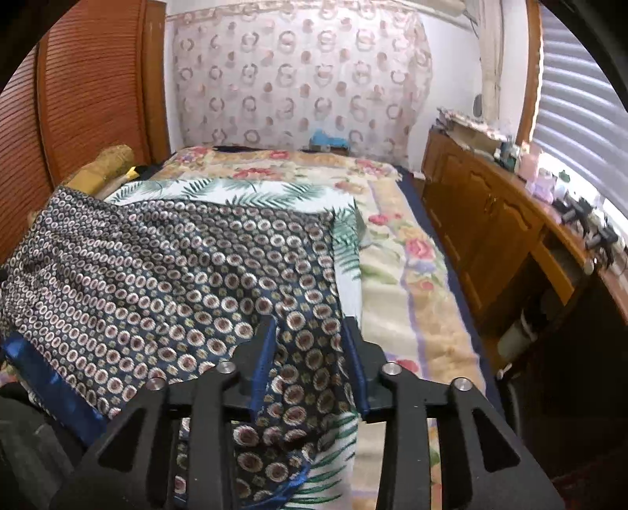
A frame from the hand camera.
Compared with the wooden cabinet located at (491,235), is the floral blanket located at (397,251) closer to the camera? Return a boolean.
True
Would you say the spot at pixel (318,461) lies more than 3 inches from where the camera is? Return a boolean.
True
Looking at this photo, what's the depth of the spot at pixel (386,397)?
Approx. 6.5 centimetres
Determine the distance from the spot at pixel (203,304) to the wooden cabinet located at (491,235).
Approx. 129.9 centimetres
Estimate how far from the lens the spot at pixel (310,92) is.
Approx. 166.2 centimetres
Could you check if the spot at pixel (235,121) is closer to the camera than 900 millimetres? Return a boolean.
False
